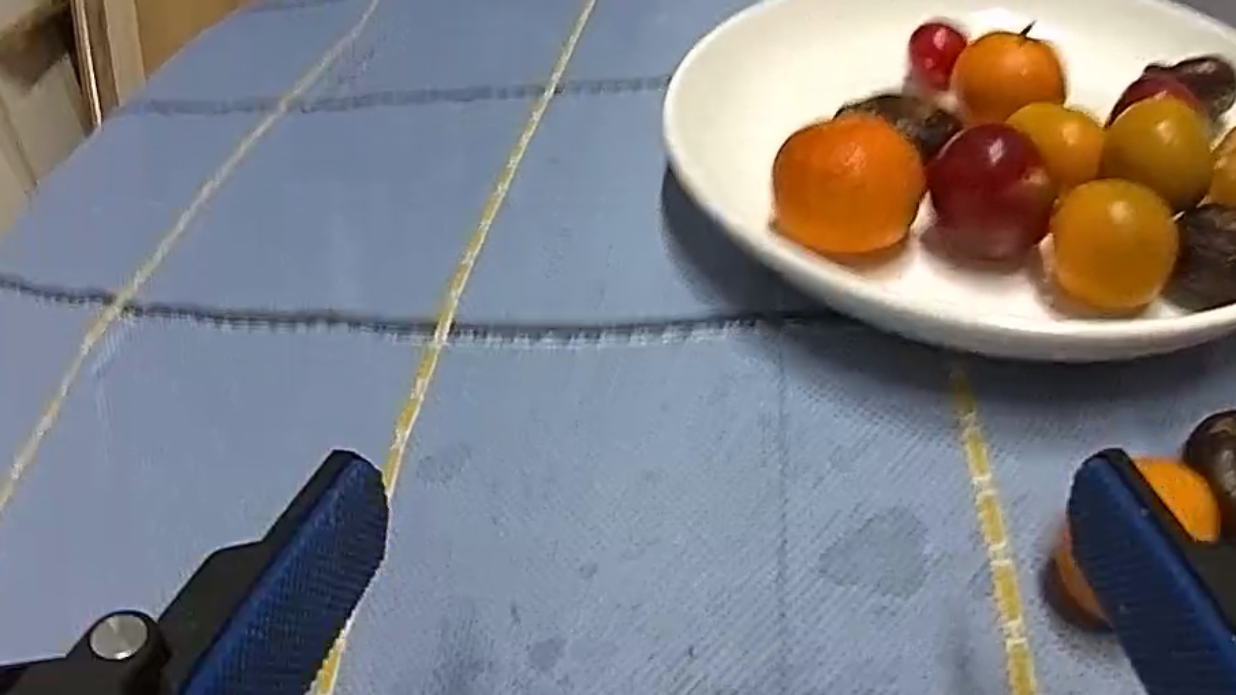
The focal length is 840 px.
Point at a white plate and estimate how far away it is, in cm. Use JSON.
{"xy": [817, 45], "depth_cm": 36.4}
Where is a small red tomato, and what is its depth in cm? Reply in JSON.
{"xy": [938, 45], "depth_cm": 33.6}
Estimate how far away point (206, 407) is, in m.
0.236
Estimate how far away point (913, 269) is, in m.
0.256
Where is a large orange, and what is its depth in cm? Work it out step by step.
Position in the image: (847, 175)
Opposite edges: (772, 185), (925, 185)
Size in the image = 925 − 772 = 153 px
Real size ≈ 4.5 cm
Distance from the camera = focal length × real size ÷ size in the image = 840 × 4.5 ÷ 153 = 24.7 cm
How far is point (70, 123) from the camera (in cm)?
110.8
